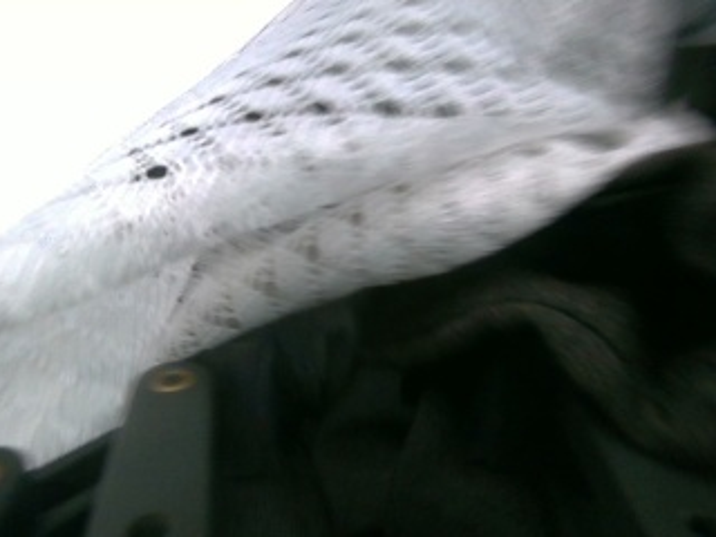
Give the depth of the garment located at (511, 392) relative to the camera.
8.4 cm
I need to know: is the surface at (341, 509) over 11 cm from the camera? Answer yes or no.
No
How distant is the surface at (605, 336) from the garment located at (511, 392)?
1.7 cm
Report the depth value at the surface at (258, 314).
9.0 cm
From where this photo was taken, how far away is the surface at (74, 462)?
7.1 cm
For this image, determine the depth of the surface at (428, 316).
9.0 cm
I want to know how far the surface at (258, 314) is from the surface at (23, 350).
5.4 cm
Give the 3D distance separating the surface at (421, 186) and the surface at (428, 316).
2.4 cm
